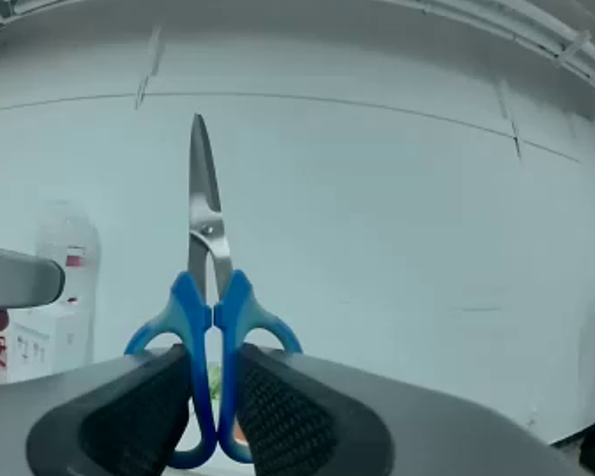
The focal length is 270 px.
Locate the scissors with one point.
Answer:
(205, 282)

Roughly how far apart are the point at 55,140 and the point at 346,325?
195.9cm

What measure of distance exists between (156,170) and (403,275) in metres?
1.38

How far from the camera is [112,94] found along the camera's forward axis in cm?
121.2

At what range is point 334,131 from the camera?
1433 mm

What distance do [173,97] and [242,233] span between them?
2.944 feet

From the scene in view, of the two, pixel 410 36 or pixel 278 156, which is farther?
pixel 410 36

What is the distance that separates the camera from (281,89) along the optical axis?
1.42 m

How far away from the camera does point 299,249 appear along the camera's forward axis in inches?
51.37

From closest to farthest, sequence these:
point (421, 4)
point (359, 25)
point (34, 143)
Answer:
point (34, 143)
point (421, 4)
point (359, 25)

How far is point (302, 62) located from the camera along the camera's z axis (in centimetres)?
147.5

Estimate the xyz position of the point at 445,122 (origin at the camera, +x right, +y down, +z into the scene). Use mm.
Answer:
(959, -684, 1585)

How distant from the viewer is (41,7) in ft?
2.82

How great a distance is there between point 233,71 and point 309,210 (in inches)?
37.36

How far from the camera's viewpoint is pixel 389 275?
137.0cm

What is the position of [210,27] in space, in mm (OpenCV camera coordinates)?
(-492, -1422, 1411)

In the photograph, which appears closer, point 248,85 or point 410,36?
point 248,85

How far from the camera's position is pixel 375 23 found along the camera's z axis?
64.78 inches
